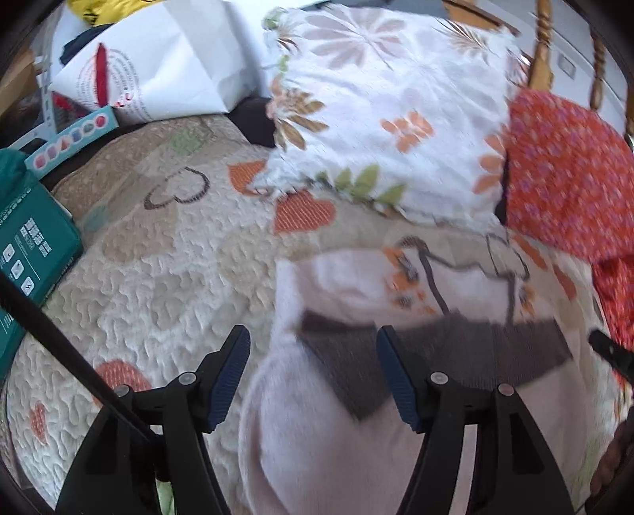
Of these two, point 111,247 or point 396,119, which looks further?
point 396,119

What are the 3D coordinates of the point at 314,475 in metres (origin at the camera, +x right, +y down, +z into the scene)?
(0.001, 0.146, 0.122)

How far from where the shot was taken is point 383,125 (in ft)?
0.98

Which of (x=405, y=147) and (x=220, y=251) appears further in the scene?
(x=405, y=147)

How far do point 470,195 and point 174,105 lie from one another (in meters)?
0.58

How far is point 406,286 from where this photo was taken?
265 mm

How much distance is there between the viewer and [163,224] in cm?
27.6

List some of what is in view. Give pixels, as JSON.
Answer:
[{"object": "folded garment", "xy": [317, 435]}]

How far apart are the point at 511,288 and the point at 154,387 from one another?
0.44 meters

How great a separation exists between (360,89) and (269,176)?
19.8cm

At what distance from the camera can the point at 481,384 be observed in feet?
0.56

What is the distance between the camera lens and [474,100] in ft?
0.81

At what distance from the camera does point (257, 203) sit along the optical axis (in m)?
0.33

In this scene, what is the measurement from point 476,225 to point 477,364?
0.27m

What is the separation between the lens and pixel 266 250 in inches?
10.88

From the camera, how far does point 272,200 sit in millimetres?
329

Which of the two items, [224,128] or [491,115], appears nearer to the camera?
[491,115]

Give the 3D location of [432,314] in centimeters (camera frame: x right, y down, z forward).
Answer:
(13.1, 5.4, 24.3)
